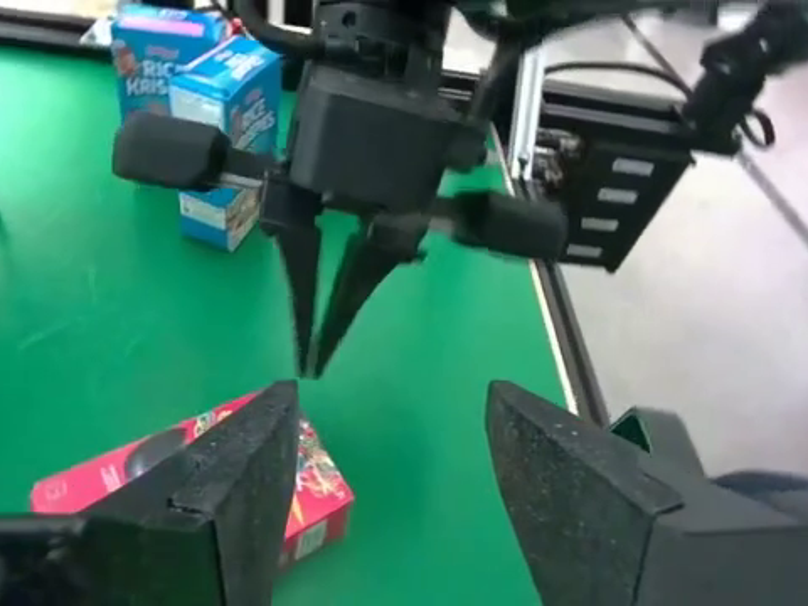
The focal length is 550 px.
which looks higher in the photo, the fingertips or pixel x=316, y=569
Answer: the fingertips
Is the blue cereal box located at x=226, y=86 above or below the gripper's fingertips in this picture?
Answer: above
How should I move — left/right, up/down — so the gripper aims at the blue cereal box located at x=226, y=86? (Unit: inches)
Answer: 3.1 inches left, 2.7 inches up
